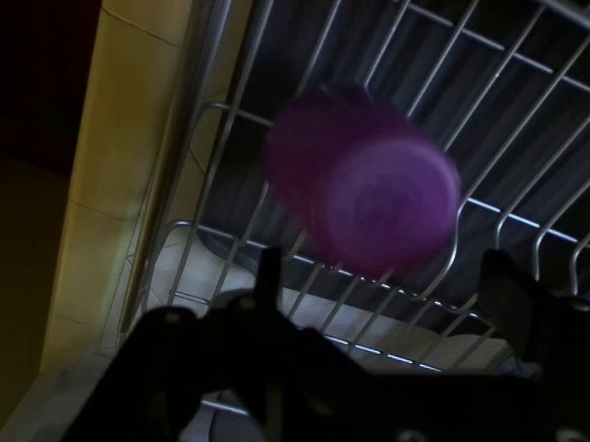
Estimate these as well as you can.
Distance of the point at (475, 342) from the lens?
Roughly 372 mm.
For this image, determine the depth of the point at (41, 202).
Around 1289 mm.
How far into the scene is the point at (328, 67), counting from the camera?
It's about 247 mm away.
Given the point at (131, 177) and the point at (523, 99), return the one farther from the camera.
I think the point at (131, 177).
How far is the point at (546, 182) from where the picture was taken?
Estimated at 282 mm.
